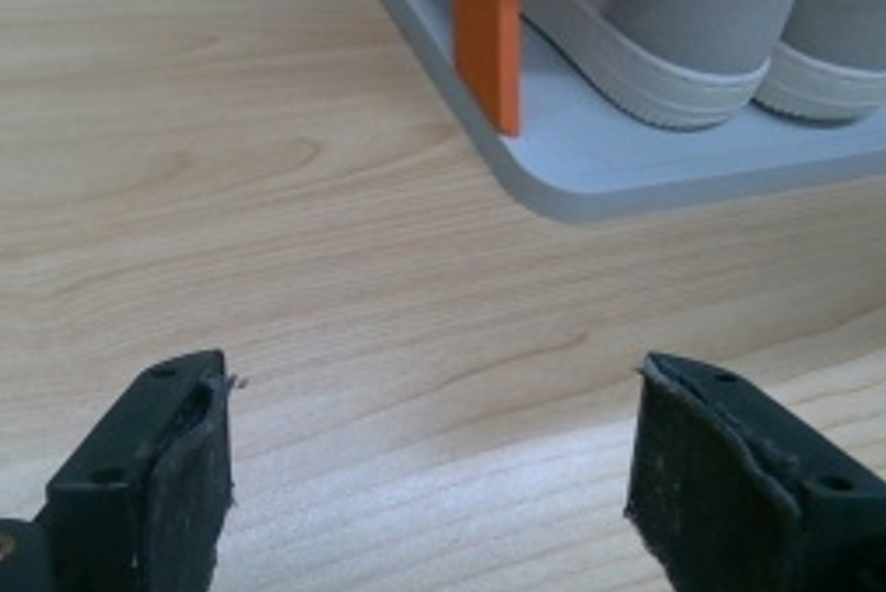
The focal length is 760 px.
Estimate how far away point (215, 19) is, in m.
0.280
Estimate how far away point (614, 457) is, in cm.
19.5
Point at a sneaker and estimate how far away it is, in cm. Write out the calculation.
Position in the image: (663, 15)
Edge pixels: (548, 36), (779, 36)
Span in the image = 779 − 548 = 231 px
Real span ≈ 7.8 cm
Distance from the camera = focal length × real span ÷ span in the image = 760 × 7.8 ÷ 231 = 25.7 cm
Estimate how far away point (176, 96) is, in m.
0.250
